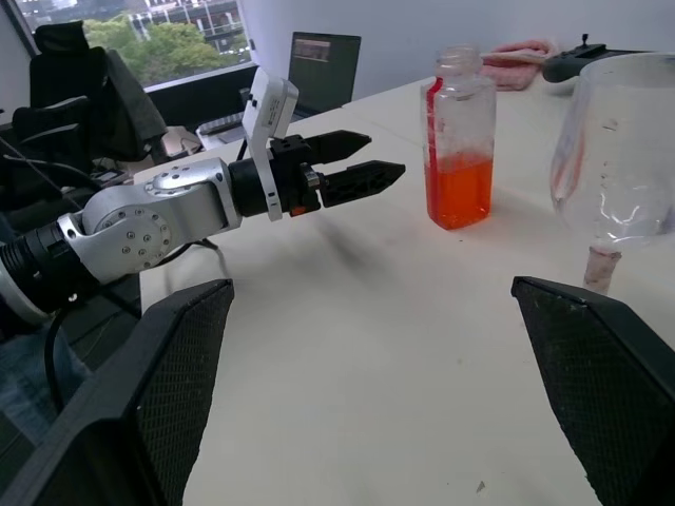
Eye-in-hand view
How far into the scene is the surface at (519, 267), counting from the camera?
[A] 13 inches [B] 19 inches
[A] 13 inches
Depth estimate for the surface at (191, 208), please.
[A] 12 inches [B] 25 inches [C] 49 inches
[A] 12 inches
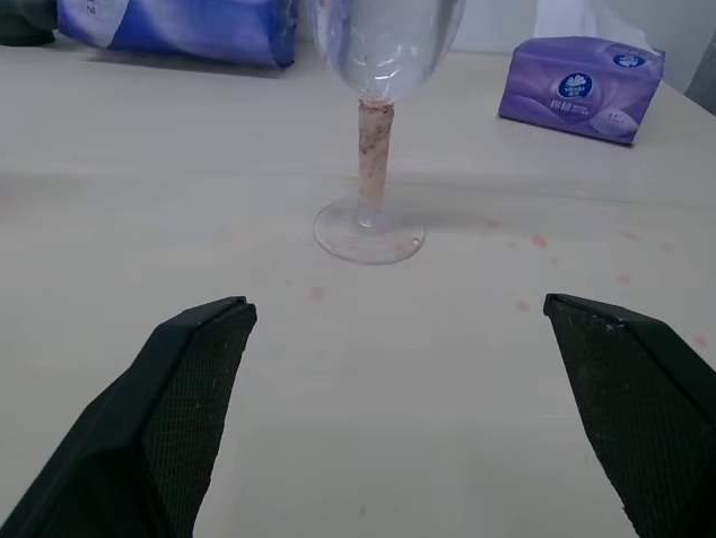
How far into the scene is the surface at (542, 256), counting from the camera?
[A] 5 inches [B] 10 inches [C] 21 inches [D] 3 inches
[B] 10 inches
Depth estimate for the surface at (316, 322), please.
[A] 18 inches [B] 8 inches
[B] 8 inches
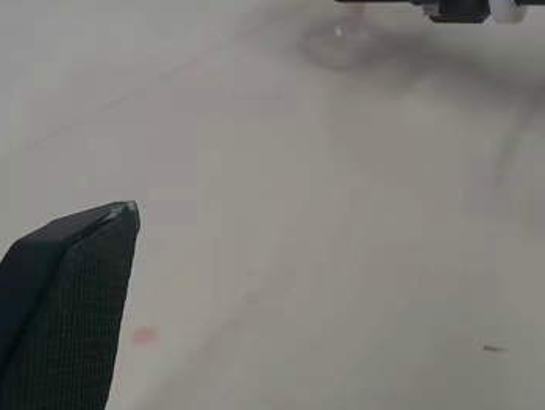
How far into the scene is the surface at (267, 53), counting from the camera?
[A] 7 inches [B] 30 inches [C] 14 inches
[C] 14 inches
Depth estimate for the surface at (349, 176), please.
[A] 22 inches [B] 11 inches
[B] 11 inches
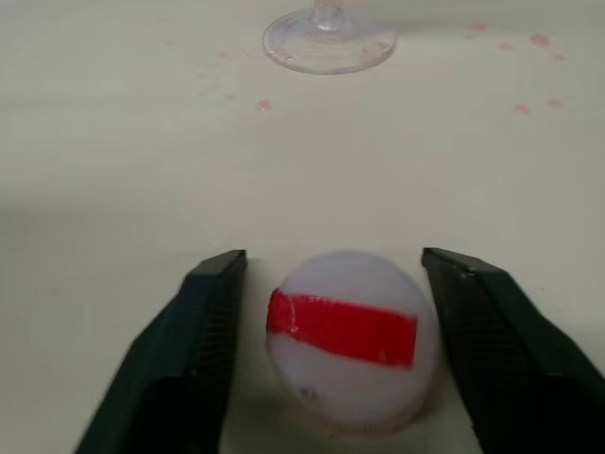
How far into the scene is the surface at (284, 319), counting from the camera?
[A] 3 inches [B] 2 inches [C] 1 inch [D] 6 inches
[A] 3 inches
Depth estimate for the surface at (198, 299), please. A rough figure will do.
3 inches
